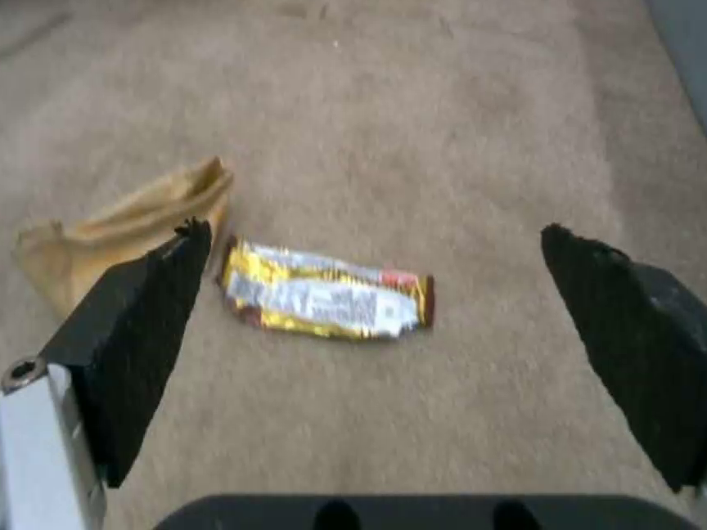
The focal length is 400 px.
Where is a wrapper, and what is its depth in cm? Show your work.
Position in the image: (327, 302)
Opposite edges: (221, 277), (431, 316)
Size in the image = √((431 - 221)² + (316 - 277)²) = 214 px
Physical size ≈ 20.3 cm
Distance from the camera = focal length · physical size / size in the image = 400 · 20.3 / 214 = 37.9 cm
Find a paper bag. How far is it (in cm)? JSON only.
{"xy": [123, 224], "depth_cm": 38.4}
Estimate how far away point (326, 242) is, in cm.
43.4
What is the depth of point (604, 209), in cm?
46.0
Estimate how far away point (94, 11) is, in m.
0.83
